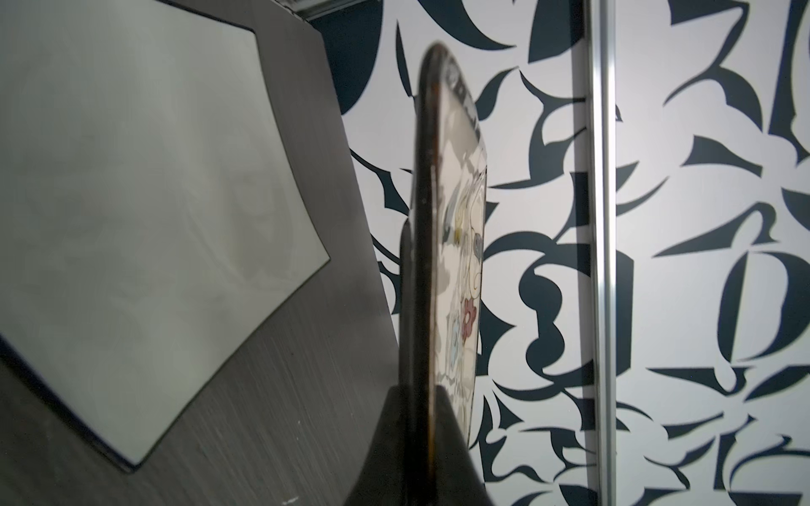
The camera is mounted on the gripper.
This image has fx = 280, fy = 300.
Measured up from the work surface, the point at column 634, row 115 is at 45 cm.
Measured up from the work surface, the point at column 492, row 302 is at 20 cm.
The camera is 19 cm above the work surface.
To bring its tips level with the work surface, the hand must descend 16 cm.
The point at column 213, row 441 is 0 cm above the work surface.
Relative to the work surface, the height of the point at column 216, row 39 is 2 cm.
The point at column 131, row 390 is 2 cm above the work surface.
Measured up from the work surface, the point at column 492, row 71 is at 25 cm.
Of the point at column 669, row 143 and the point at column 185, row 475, the point at column 669, row 143 is higher.
